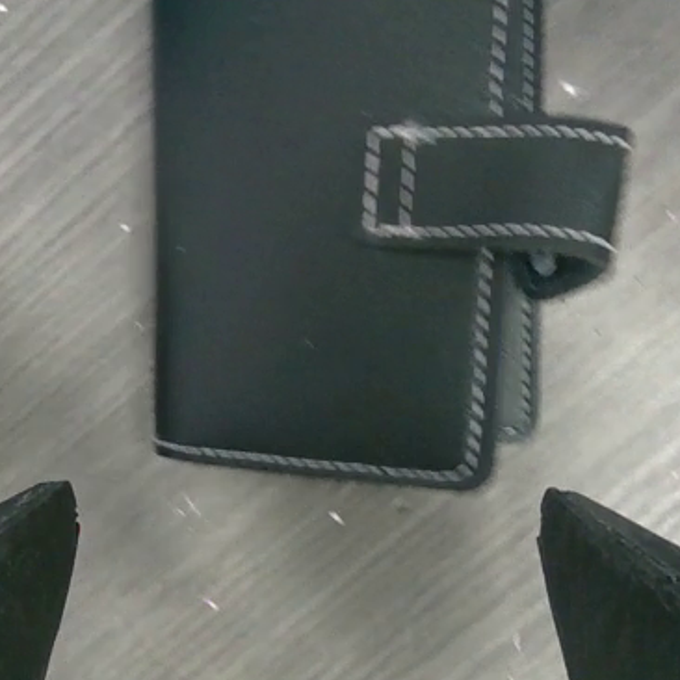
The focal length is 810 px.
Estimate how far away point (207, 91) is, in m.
0.147
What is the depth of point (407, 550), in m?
0.180
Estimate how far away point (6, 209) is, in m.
0.174
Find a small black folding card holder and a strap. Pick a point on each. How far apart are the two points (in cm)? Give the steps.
Small black folding card holder: pixel (387, 207), depth ~ 13.5 cm
Strap: pixel (508, 188), depth ~ 12.5 cm
Gap across the image ~ 1.8 cm
Depth gap = 13.5 - 12.5 = 1.0 cm
Straight-line distance = sqrt(gap across the image**2 + depth gap**2) = sqrt(1.8**2 + 1.0**2) = 2.1 cm
